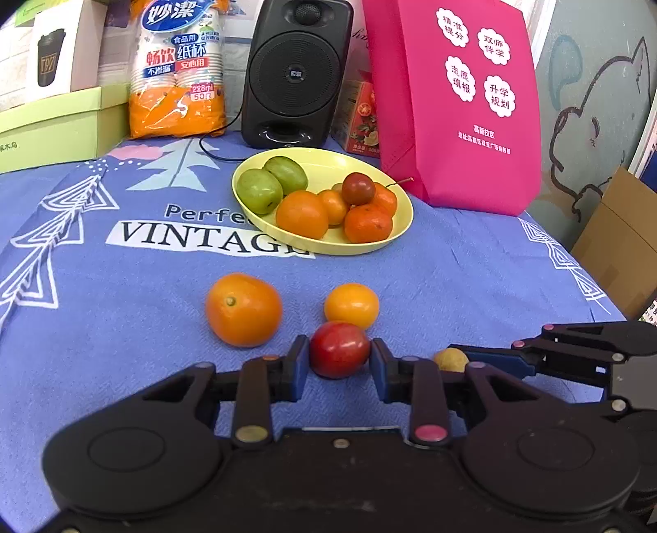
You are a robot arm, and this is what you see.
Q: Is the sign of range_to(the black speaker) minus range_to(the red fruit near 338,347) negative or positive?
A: positive
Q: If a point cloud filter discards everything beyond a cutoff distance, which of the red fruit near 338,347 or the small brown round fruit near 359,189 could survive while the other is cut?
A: the red fruit
